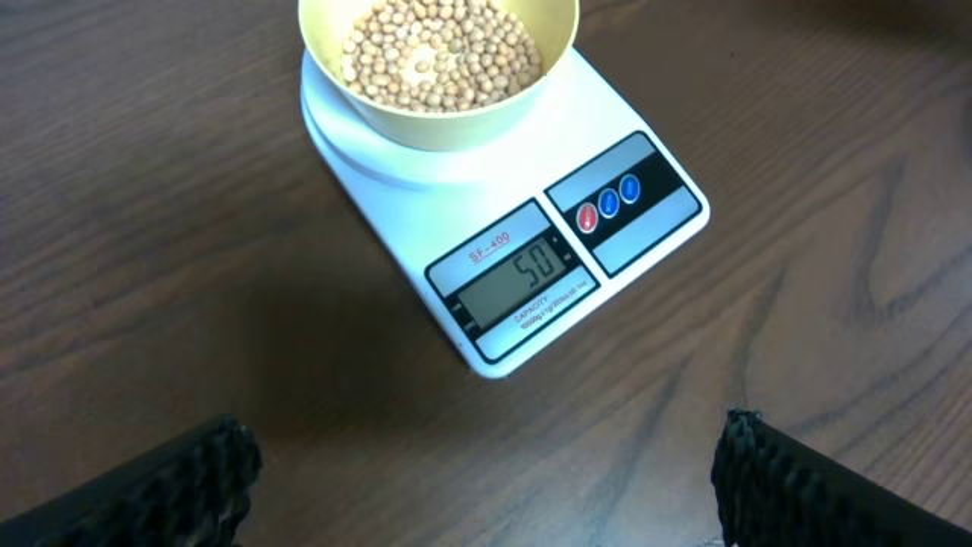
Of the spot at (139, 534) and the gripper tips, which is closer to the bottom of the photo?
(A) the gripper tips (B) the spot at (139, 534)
(B)
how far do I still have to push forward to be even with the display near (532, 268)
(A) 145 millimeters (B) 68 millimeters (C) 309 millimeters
(A)
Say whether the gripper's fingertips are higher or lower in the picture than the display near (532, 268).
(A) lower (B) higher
(A)
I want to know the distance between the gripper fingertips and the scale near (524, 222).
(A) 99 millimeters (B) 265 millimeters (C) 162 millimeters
(C)
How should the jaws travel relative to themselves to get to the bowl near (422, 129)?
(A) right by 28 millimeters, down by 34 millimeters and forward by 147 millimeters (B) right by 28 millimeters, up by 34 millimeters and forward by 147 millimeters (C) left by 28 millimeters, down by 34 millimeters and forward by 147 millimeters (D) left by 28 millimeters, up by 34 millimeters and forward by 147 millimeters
(D)
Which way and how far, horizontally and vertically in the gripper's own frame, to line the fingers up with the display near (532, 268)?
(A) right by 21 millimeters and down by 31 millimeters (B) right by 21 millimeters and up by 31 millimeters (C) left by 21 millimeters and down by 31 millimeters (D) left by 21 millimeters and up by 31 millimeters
(A)
